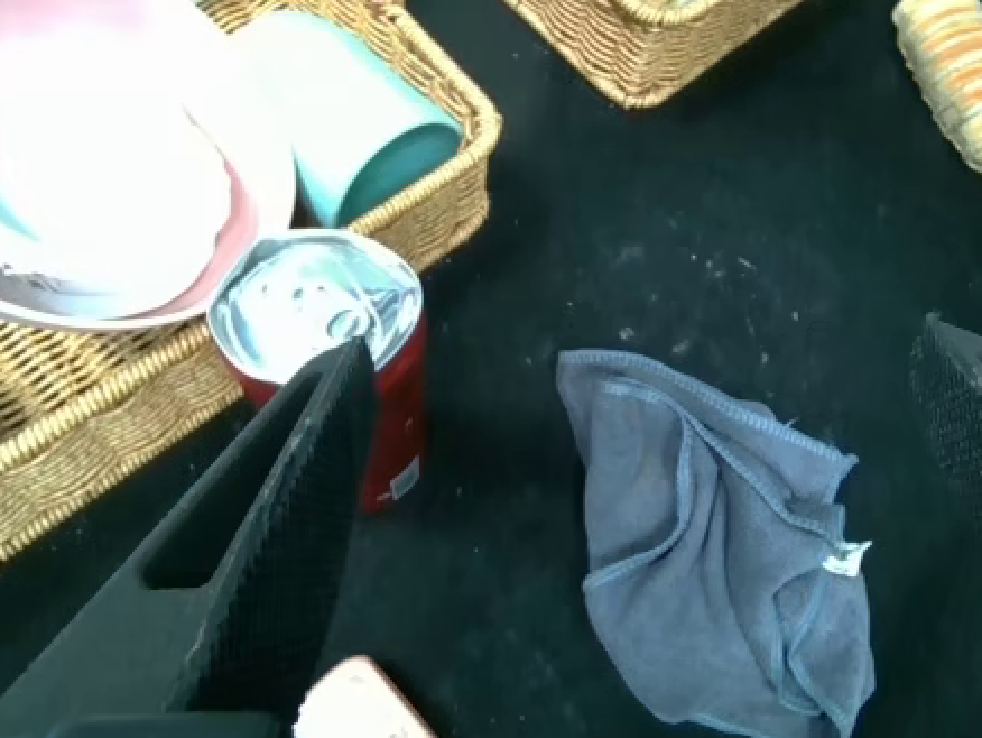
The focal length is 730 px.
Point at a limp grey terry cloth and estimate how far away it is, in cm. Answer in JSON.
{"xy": [725, 593], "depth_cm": 30.7}
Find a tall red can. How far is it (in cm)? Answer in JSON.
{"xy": [321, 290], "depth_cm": 20.6}
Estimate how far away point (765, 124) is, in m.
0.46
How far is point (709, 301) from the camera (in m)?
0.40
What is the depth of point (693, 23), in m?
0.40
